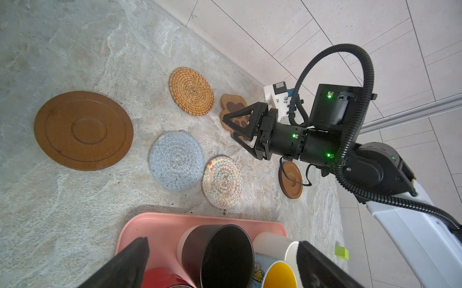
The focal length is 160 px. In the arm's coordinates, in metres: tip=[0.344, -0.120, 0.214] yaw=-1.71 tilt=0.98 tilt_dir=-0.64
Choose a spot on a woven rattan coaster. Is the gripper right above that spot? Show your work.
Woven rattan coaster: at (191, 90)
Spot straight below the gripper: (143, 228)
Gap right in the image ≈ 0.054 m
Gap up in the image ≈ 0.261 m
Image right, in the arm's axes = (cos(yaw), sin(yaw)) = (cos(-1.71), sin(-1.71)) = (-0.139, -0.990)
Image up, in the arm's axes = (-sin(yaw), cos(yaw)) = (0.990, -0.139)
Move = gap right * image right + gap up * image up = 0.054 * (-0.139, -0.990) + 0.261 * (0.990, -0.139) = (0.251, -0.090) m
New position = tip + move = (0.344, -0.120) + (0.251, -0.090) = (0.595, -0.210) m
Distance to move = sqrt(0.251^2 + (-0.090)^2) = 0.267 m
Lined up (within 0.02 m)? 0.267 >= 0.02, so no
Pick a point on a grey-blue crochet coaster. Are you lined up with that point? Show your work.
Grey-blue crochet coaster: at (176, 160)
Spot straight below the gripper: (143, 228)
Gap right in the image ≈ 0.038 m
Gap up in the image ≈ 0.106 m
Image right, in the arm's axes = (cos(yaw), sin(yaw)) = (cos(-1.71), sin(-1.71)) = (-0.139, -0.990)
Image up, in the arm's axes = (-sin(yaw), cos(yaw)) = (0.990, -0.139)
Move = gap right * image right + gap up * image up = 0.038 * (-0.139, -0.990) + 0.106 * (0.990, -0.139) = (0.100, -0.052) m
New position = tip + move = (0.344, -0.120) + (0.100, -0.052) = (0.444, -0.172) m
Distance to move = sqrt(0.100^2 + (-0.052)^2) = 0.113 m
Lined up (within 0.02 m)? 0.113 >= 0.02, so no
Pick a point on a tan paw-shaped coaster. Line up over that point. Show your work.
Tan paw-shaped coaster: at (231, 101)
Spot straight below the gripper: (143, 228)
Gap right in the image ≈ 0.166 m
Gap up in the image ≈ 0.281 m
Image right, in the arm's axes = (cos(yaw), sin(yaw)) = (cos(-1.71), sin(-1.71)) = (-0.139, -0.990)
Image up, in the arm's axes = (-sin(yaw), cos(yaw)) = (0.990, -0.139)
Move = gap right * image right + gap up * image up = 0.166 * (-0.139, -0.990) + 0.281 * (0.990, -0.139) = (0.255, -0.203) m
New position = tip + move = (0.344, -0.120) + (0.255, -0.203) = (0.599, -0.323) m
Distance to move = sqrt(0.255^2 + (-0.203)^2) = 0.326 m
Lined up before the move (within 0.02 m)? 0.326 >= 0.02, so no
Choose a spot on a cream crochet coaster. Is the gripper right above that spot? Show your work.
Cream crochet coaster: at (222, 181)
Spot straight below the gripper: (143, 228)
Gap right in the image ≈ 0.143 m
Gap up in the image ≈ 0.082 m
Image right, in the arm's axes = (cos(yaw), sin(yaw)) = (cos(-1.71), sin(-1.71)) = (-0.139, -0.990)
Image up, in the arm's axes = (-sin(yaw), cos(yaw)) = (0.990, -0.139)
Move = gap right * image right + gap up * image up = 0.143 * (-0.139, -0.990) + 0.082 * (0.990, -0.139) = (0.061, -0.153) m
New position = tip + move = (0.344, -0.120) + (0.061, -0.153) = (0.405, -0.273) m
Distance to move = sqrt(0.061^2 + (-0.153)^2) = 0.165 m
Lined up (within 0.02 m)? 0.165 >= 0.02, so no
